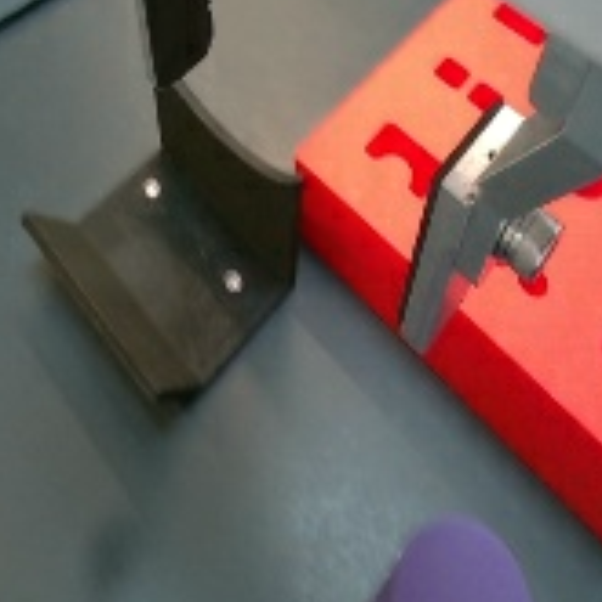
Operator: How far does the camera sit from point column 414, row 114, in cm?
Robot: About 34.5 cm.
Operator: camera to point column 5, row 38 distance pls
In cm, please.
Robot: I'd estimate 42.4 cm.
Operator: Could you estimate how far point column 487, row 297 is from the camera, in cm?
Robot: About 29.4 cm.
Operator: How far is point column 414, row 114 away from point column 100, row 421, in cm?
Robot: About 22.5 cm, straight-line.
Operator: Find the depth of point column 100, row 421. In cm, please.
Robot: Looks like 30.3 cm.
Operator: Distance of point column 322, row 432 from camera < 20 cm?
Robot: no
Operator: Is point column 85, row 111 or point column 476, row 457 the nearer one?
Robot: Point column 476, row 457 is nearer the lens.
